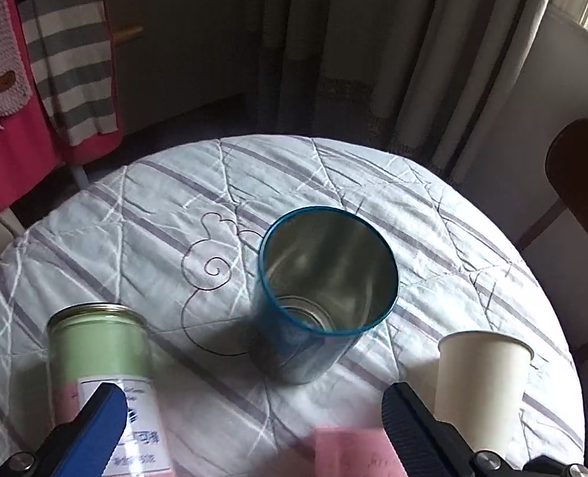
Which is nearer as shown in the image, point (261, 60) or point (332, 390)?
point (332, 390)

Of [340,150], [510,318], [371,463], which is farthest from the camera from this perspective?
[340,150]

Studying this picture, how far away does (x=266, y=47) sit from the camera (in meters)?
1.043

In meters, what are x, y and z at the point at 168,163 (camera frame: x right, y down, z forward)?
(-0.121, -0.077, 0.334)

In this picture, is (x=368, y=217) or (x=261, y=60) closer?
(x=368, y=217)

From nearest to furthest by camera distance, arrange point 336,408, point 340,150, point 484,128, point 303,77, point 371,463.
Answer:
point 371,463 < point 336,408 < point 340,150 < point 484,128 < point 303,77

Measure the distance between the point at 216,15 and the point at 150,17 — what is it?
0.249 m

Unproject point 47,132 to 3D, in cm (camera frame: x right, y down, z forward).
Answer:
(-62.4, -30.3, 74.9)

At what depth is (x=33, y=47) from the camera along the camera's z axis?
57.2 cm

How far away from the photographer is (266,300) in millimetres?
150

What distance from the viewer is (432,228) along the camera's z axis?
0.323m

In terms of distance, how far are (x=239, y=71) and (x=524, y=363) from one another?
1.479 meters

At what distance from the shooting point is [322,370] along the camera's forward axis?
0.202 meters

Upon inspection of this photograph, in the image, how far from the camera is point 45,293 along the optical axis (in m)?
0.234

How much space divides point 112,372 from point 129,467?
0.050 meters

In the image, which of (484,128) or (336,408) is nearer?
(336,408)

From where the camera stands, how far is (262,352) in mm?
203

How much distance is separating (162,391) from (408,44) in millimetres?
799

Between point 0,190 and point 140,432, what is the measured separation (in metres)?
0.931

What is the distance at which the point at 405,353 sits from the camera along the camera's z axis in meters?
0.248

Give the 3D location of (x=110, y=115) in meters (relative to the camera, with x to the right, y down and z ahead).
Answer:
(-0.476, -0.348, 0.838)

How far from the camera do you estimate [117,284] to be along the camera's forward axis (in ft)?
0.822

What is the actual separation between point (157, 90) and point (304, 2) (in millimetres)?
678
